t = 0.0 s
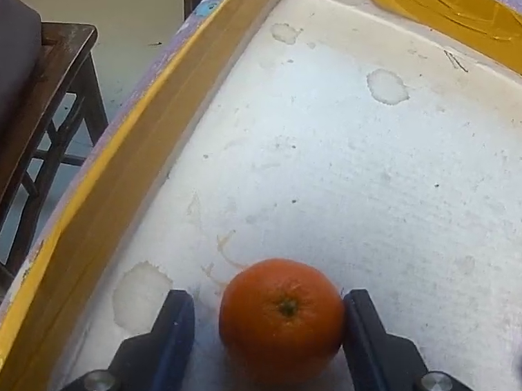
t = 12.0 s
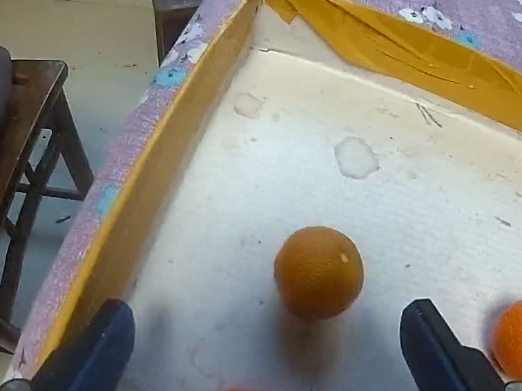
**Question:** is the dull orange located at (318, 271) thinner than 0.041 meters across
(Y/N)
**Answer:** Y

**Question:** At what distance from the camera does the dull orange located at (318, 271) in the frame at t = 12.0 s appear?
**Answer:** ~0.130 meters

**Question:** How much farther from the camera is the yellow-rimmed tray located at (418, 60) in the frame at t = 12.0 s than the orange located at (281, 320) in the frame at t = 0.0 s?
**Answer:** 0.107 meters

